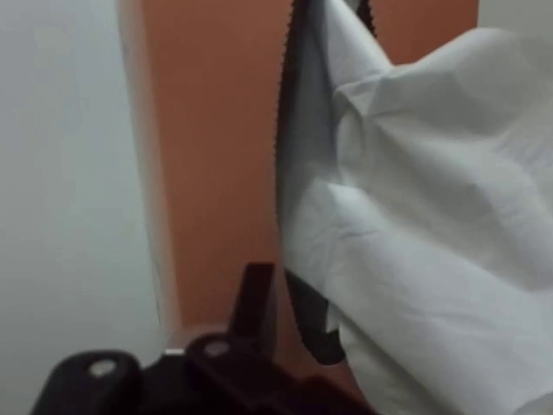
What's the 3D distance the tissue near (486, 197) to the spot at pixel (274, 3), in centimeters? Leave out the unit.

9

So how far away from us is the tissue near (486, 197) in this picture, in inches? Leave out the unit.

7

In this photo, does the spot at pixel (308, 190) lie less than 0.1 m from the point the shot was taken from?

No.

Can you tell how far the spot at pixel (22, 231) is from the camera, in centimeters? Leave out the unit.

33

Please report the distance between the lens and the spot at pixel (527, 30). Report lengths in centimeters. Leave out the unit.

38

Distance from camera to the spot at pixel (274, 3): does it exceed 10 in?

No.

